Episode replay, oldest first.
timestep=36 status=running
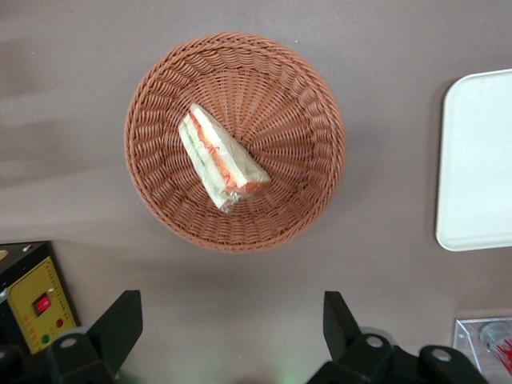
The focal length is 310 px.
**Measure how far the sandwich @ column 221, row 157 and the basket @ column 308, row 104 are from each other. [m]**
0.142 meters

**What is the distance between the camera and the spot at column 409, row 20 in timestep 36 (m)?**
0.395 meters

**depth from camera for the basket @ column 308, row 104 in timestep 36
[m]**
0.413 meters

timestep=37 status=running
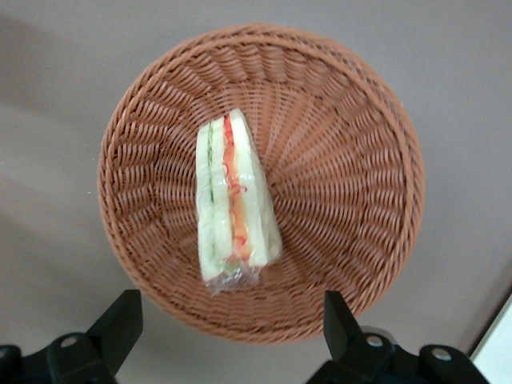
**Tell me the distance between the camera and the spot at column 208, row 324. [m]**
0.313 meters

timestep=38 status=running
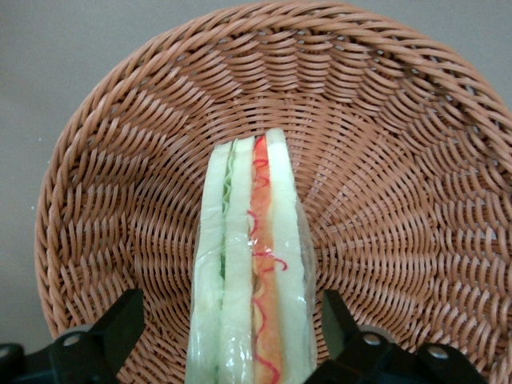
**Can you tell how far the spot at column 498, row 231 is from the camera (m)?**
0.176 meters

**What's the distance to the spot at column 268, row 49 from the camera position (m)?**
0.172 meters

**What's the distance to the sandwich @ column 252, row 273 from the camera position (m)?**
0.134 meters

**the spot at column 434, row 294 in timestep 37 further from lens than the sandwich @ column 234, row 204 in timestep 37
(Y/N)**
Y

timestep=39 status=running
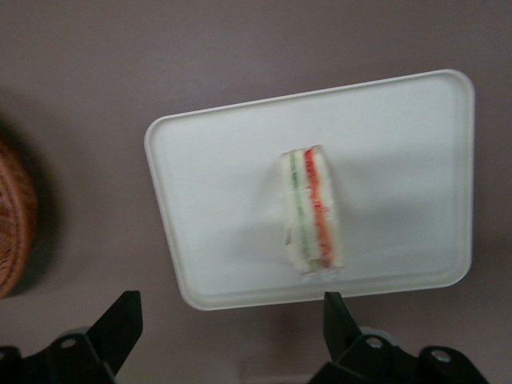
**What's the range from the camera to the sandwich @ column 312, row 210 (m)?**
0.329 meters

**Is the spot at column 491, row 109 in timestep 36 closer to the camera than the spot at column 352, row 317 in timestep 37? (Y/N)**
N

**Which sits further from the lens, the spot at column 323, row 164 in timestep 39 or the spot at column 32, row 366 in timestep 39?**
the spot at column 323, row 164 in timestep 39

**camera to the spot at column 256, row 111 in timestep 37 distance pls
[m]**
0.299 meters

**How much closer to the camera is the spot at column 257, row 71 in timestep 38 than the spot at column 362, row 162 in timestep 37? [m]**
0.115 meters

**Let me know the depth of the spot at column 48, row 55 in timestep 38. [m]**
0.221 meters

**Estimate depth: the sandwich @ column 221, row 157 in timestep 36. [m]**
0.365 meters

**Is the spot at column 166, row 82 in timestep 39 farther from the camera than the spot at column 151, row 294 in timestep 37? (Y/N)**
Y

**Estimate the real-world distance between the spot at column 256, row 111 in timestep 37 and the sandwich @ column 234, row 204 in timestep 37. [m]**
0.112 meters

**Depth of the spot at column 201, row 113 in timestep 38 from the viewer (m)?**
0.206 meters

